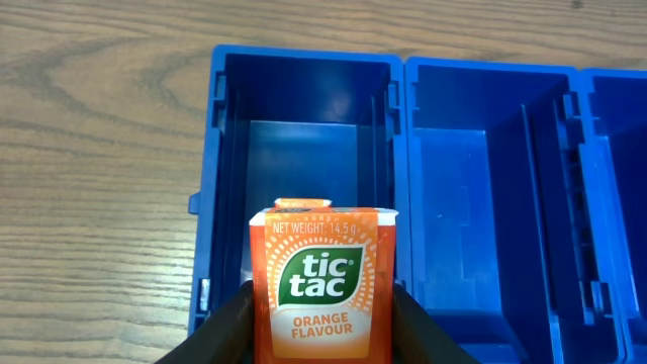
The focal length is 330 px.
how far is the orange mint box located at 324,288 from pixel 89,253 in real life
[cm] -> Approx. 20.7 cm
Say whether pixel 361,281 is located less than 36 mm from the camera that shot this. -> Nope
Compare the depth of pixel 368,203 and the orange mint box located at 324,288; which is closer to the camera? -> The orange mint box located at 324,288
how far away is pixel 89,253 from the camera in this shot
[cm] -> Approx. 21.8 cm
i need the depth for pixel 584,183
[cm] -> Approx. 16.7 cm
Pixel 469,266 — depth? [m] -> Approx. 0.233 m
